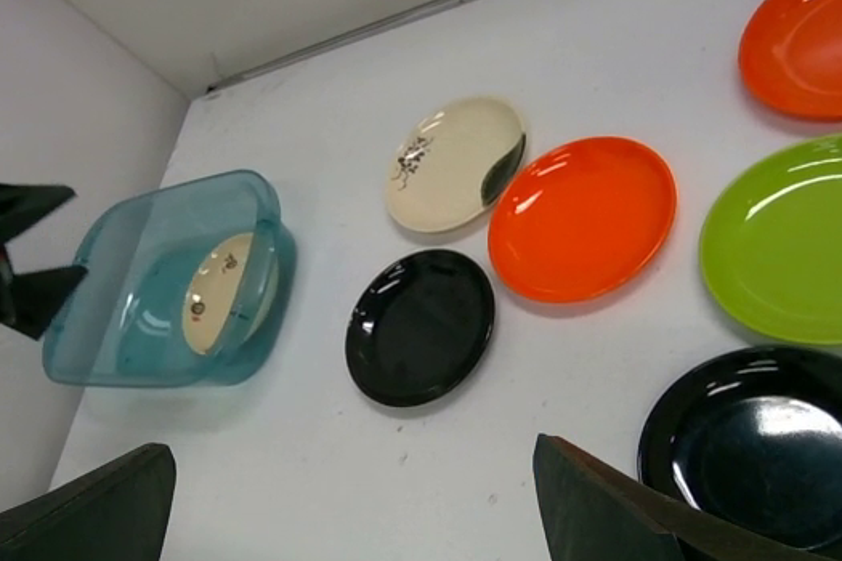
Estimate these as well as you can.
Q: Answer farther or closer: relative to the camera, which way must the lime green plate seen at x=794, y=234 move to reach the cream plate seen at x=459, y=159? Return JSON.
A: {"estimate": "farther"}
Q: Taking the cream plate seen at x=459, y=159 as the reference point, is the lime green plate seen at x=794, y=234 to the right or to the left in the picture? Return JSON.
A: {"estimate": "right"}
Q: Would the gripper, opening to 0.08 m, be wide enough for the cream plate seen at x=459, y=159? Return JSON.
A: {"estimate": false}
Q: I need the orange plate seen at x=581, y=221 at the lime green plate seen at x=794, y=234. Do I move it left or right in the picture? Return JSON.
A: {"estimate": "right"}
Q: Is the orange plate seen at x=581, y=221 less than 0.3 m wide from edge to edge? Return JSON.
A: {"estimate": true}
